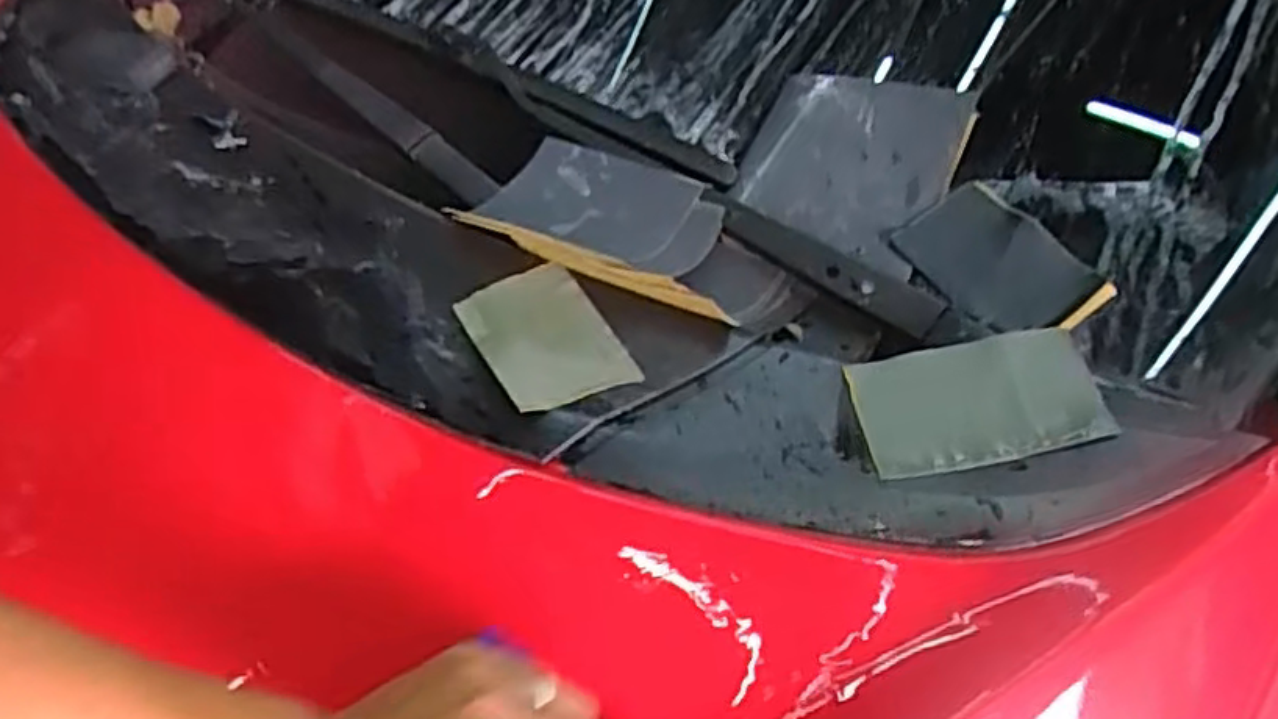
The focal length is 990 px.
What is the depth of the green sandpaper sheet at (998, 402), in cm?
49.5
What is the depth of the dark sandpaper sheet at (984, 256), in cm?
58.7
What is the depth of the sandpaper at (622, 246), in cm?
63.1
